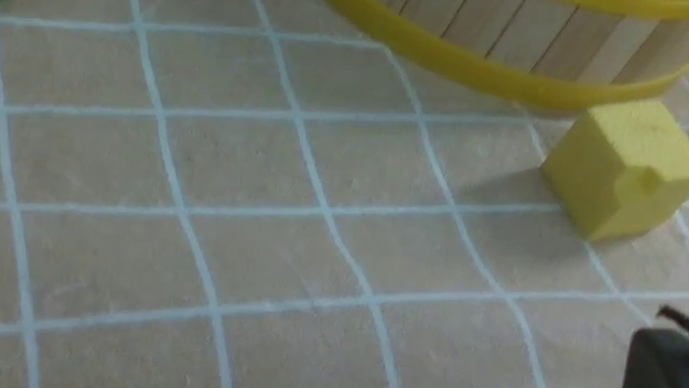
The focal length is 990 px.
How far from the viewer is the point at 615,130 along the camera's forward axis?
34.7cm

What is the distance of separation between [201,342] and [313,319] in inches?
1.41

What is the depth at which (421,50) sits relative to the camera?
1.239 ft

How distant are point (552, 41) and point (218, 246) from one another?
0.498 feet

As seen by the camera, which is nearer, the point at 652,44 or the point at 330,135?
the point at 330,135

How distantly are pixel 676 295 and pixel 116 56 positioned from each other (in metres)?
0.210

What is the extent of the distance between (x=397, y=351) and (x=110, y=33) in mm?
143

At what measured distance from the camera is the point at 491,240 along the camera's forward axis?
0.339m

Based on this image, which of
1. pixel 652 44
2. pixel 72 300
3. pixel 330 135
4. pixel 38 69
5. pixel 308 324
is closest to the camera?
pixel 72 300

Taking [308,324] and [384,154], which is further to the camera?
[384,154]

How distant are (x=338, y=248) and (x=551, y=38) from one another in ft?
0.392

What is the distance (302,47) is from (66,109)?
9.7 cm

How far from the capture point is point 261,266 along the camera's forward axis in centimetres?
29.7

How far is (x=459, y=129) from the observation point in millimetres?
368

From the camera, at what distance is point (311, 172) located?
1.076 ft

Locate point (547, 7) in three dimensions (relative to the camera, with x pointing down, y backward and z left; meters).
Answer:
(-0.066, -0.352, -0.071)

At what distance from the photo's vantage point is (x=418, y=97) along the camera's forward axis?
1.218 feet

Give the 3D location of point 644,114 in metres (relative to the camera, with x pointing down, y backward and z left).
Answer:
(-0.028, -0.356, -0.106)

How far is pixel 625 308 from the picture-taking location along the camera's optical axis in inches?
13.52

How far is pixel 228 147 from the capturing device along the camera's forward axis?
1.054ft

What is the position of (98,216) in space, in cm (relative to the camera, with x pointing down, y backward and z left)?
(0.7, -28.6, 7.1)

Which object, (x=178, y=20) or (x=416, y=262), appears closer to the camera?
(x=416, y=262)

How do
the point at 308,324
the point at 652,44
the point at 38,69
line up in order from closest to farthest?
the point at 308,324 < the point at 38,69 < the point at 652,44
